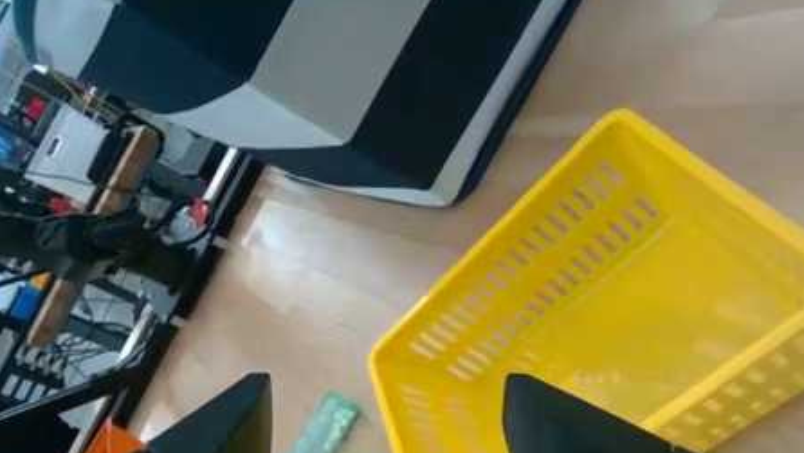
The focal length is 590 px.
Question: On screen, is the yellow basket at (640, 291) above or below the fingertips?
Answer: Above.

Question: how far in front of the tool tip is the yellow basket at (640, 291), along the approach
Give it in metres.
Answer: 0.137 m.

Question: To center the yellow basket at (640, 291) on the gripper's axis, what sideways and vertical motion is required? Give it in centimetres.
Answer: Right: 11.6 cm and down: 2.8 cm.

